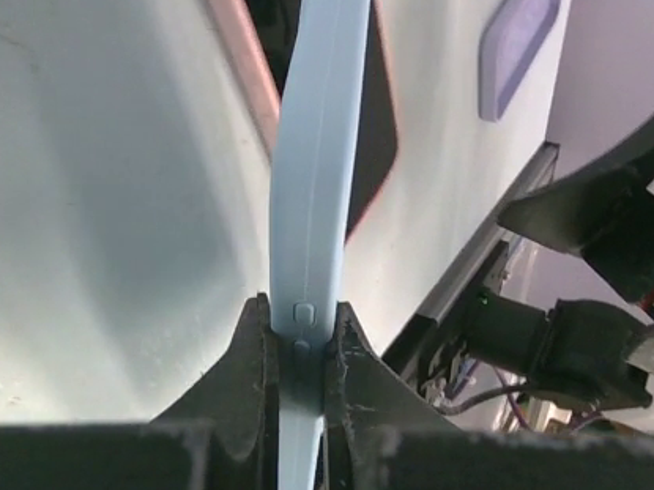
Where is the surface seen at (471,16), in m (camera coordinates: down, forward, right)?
(-0.139, 0.374, 0.088)

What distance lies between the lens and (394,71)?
0.30 meters

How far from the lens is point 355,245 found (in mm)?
320

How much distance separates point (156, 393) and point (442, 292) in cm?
32.8

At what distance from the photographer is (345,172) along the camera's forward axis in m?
0.09

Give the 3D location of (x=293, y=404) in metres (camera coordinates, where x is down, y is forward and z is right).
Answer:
(0.022, 0.086, -0.005)

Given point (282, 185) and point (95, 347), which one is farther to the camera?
point (95, 347)

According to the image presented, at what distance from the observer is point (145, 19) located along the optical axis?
159 millimetres

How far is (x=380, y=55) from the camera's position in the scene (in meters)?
0.26

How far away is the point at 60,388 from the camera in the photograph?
16.9 cm

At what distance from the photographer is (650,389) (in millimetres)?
496

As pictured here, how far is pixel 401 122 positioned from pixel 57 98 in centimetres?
21.1

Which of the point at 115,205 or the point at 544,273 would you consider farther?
the point at 544,273

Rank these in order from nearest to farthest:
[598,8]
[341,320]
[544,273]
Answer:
[341,320] → [598,8] → [544,273]

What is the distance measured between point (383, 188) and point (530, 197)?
75mm

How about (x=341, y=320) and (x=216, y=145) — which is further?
(x=216, y=145)

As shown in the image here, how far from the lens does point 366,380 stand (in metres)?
0.09

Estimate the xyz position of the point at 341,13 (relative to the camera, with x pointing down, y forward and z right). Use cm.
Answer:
(-3.8, 10.0, 0.2)

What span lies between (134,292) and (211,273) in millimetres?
37

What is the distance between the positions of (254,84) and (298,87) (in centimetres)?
10.9

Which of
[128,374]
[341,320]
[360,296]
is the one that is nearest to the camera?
[341,320]

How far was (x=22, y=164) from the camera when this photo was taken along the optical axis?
140mm
